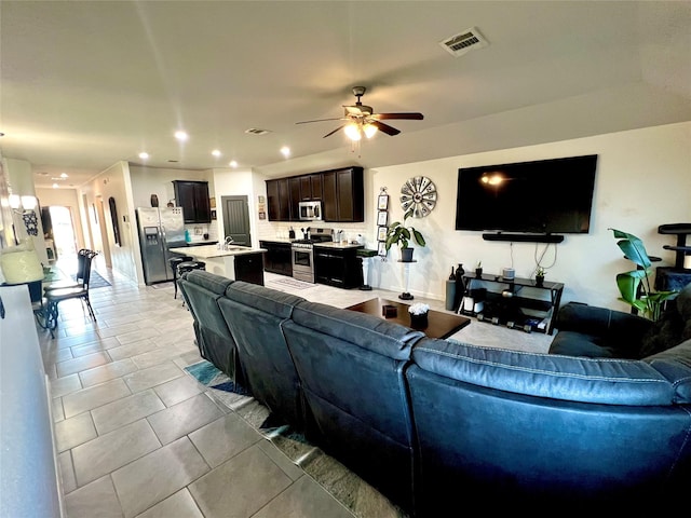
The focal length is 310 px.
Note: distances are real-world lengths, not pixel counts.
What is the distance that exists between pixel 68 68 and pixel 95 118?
1347 mm

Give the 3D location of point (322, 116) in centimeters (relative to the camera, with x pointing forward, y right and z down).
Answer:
(366, -28, -170)

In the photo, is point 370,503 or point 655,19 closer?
point 370,503

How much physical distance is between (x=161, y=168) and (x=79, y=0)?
254 inches

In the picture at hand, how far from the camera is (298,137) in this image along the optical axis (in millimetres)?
4652

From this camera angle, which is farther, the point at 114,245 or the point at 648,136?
the point at 114,245

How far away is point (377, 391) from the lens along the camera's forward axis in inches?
54.0

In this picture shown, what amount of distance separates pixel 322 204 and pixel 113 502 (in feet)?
18.3

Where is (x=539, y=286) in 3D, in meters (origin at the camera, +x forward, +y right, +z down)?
(3.90, 2.46, 0.35)

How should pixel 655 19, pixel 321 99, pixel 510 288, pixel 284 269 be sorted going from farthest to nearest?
pixel 284 269 > pixel 510 288 > pixel 321 99 > pixel 655 19

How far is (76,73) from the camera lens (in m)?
2.39

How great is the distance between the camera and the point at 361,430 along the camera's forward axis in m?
1.56

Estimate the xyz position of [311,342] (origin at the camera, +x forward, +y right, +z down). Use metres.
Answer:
(1.59, -0.18, 0.43)

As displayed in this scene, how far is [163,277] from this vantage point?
6.82 meters

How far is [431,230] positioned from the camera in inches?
207

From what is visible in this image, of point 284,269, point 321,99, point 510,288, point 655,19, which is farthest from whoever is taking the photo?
point 284,269

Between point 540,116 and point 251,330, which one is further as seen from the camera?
point 540,116

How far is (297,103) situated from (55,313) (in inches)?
169

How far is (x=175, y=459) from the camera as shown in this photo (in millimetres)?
1897

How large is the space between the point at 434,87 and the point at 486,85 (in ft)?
1.54

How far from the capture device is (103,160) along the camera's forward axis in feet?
19.8

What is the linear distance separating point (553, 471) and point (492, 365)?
397mm

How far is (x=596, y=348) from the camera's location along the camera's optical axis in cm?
227
